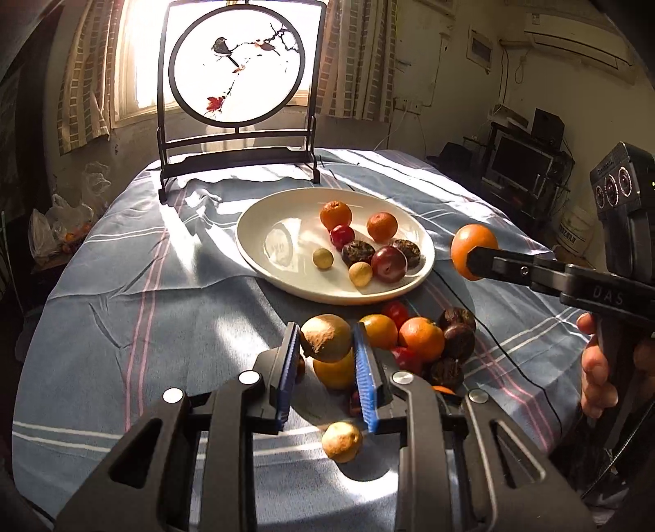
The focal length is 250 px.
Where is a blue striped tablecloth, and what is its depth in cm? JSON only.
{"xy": [122, 310], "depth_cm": 20.7}
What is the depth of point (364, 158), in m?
0.76
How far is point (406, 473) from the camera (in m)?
0.04
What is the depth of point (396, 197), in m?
0.51
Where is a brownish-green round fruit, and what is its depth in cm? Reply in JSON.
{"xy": [326, 337], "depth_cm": 11.1}
